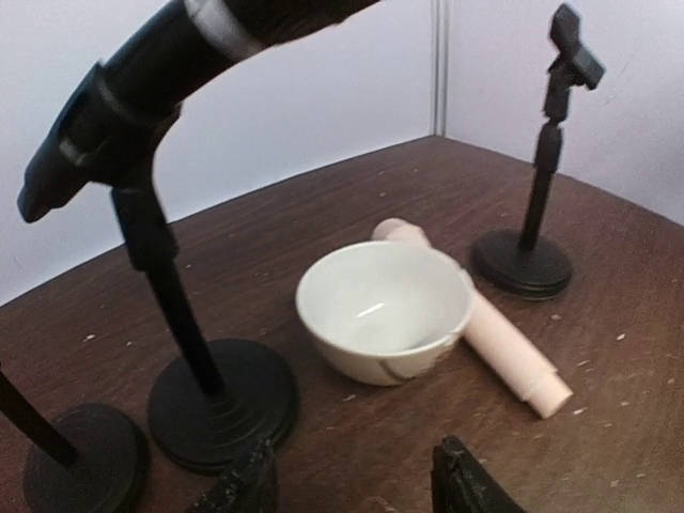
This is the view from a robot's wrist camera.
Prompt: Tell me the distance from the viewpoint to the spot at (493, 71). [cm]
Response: 64.8 centimeters

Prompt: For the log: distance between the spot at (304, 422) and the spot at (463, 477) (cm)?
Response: 17.8 centimeters

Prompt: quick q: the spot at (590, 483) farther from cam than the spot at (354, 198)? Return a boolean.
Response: false

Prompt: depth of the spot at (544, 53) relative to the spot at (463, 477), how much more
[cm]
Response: 47.6 centimeters

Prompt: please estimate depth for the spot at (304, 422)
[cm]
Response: 22.5 centimeters

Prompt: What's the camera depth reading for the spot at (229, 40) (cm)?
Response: 9.4 centimeters

